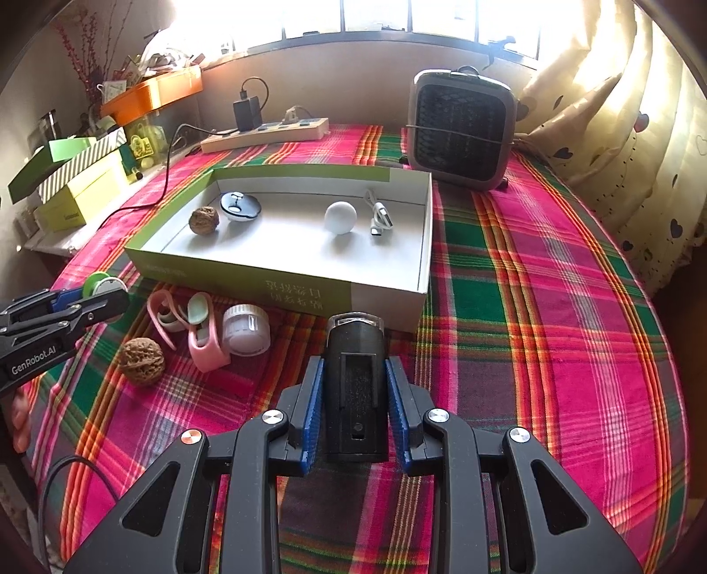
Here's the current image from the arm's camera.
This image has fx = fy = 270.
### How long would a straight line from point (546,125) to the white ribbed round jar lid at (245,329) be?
0.557 m

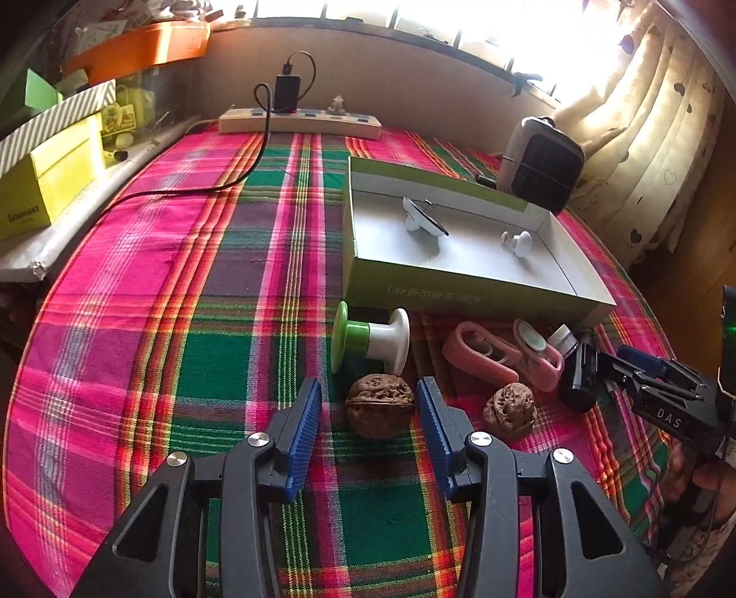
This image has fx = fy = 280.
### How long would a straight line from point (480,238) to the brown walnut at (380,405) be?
0.202 m

